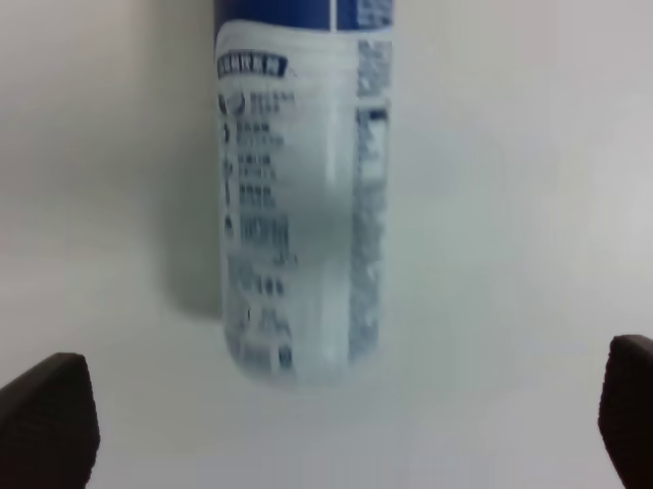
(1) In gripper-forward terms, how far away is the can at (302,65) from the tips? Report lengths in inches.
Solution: ~2.3 inches
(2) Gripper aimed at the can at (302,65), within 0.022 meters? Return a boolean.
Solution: False
